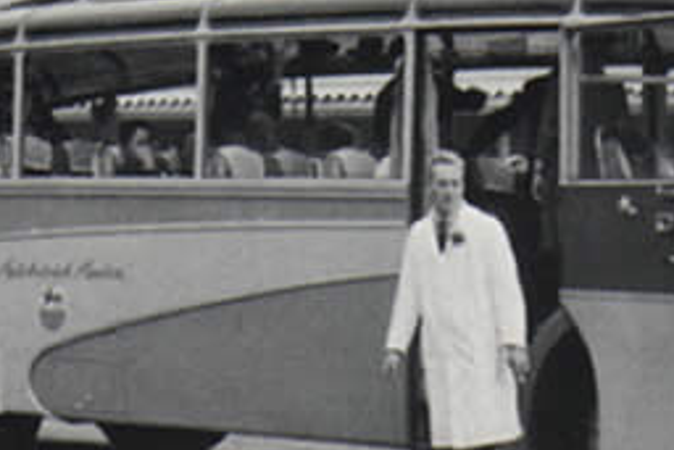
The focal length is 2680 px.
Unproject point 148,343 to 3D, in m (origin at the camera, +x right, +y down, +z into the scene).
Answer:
(-1.07, 0.67, 15.25)

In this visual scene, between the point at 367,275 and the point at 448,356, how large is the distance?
1414 mm

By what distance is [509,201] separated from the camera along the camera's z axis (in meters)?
13.9

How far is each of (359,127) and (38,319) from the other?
2.68 m

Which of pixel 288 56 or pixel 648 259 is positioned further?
pixel 288 56

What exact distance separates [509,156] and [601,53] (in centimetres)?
98

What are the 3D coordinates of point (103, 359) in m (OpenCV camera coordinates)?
(-1.34, 0.77, 15.48)

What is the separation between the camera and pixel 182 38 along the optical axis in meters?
15.2

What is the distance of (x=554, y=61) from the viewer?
44.3 ft

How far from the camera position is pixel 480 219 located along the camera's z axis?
12.7m

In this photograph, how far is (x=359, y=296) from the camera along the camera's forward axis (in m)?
14.1

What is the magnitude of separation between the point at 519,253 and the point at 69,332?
309 centimetres

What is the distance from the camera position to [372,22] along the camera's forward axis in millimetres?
14091

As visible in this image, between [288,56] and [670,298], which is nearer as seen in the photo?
[670,298]

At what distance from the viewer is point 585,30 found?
13037 millimetres

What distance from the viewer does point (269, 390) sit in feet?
47.6

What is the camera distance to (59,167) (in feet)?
52.6

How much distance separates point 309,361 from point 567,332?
5.67ft

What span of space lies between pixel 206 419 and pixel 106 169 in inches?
68.3

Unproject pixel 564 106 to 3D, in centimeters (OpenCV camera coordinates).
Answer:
(111, -58, 1307)
